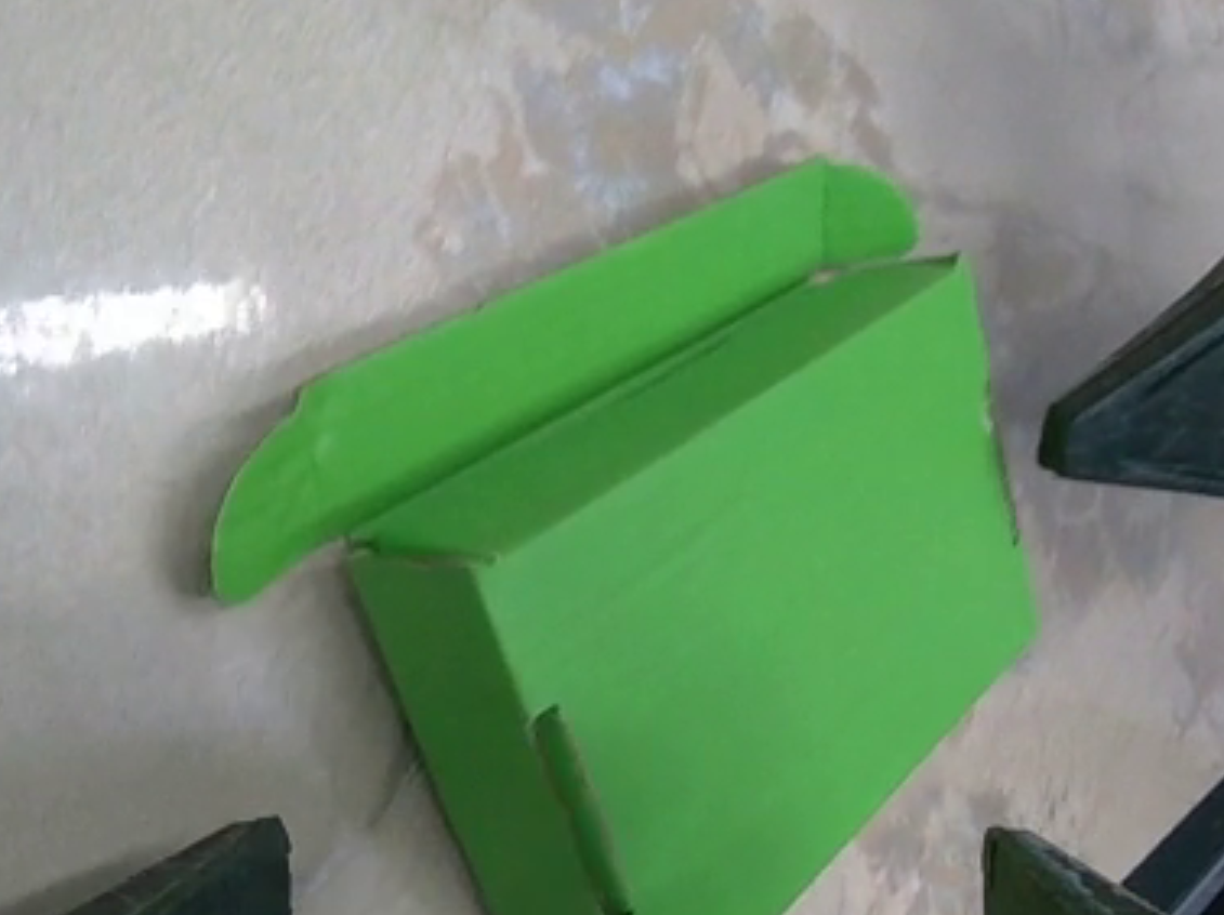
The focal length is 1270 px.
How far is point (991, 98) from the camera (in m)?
0.301
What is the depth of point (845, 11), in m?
0.261
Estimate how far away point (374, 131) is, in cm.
18.1
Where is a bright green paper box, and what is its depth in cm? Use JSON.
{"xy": [689, 601], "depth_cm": 18.0}
